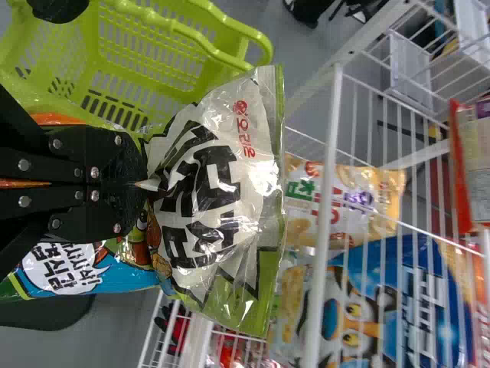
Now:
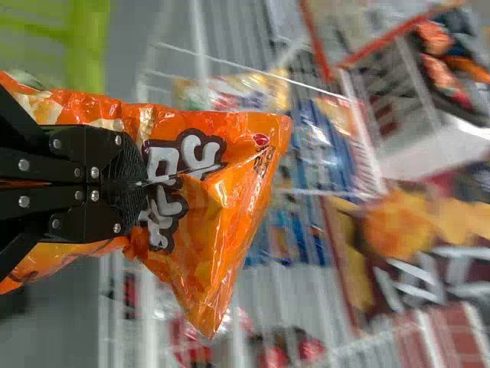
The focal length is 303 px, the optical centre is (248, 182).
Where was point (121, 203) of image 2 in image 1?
on the gripper
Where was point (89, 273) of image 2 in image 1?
[149, 292]
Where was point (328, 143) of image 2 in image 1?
[444, 304]
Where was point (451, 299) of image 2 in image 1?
out of view
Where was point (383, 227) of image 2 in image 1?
out of view
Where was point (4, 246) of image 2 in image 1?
on the gripper
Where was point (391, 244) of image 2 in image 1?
out of view
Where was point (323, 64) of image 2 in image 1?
[466, 213]
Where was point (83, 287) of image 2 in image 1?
[140, 305]
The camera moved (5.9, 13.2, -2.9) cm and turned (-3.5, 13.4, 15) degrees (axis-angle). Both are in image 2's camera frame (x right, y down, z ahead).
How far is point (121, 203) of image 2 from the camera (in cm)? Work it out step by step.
Match in image 1: it moves with the camera, so can't triangulate
Depth by eye: about 15.8 cm
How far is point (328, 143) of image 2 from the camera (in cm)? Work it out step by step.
Match in image 1: (444, 304)
Lens distortion: small
With the camera's turn undone = (444, 304) rotated by (3.5, -13.4, -15) degrees = (372, 232)
Parallax in y = 232 - 143 = 89 px
Pixels from centre = 232 - 182 = 50 px
Depth = (focal length * move down - pixels from centre * move ahead) / parallax = (303 * 13.2 - 50 * (-2.9)) / 89 = (3999.6 - (-145)) / 89 = 4144.6 / 89 = 46.6 cm
